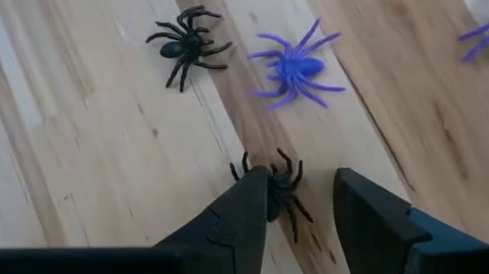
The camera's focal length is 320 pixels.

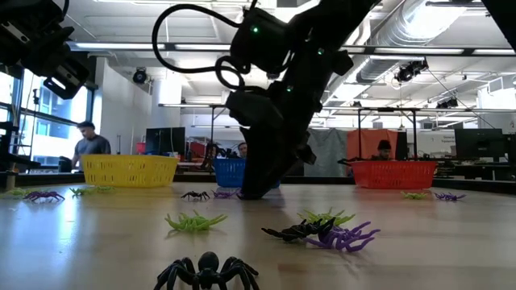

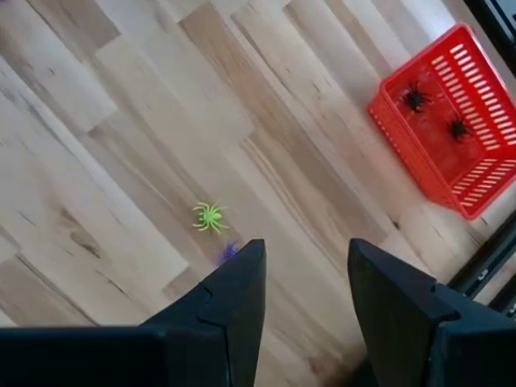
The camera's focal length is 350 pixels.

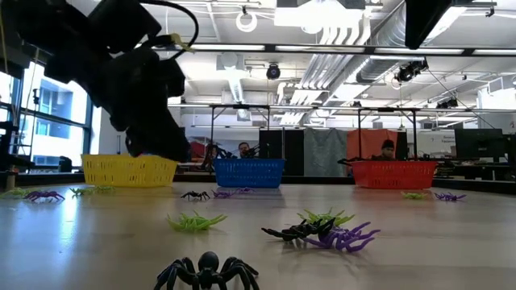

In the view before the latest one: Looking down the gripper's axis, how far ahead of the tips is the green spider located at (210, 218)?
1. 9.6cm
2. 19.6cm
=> 2
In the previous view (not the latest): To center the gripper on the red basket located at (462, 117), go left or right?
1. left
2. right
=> 2
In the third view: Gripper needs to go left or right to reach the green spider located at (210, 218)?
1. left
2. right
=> 1
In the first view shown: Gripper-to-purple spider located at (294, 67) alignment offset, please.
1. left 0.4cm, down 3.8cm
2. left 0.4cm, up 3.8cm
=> 2
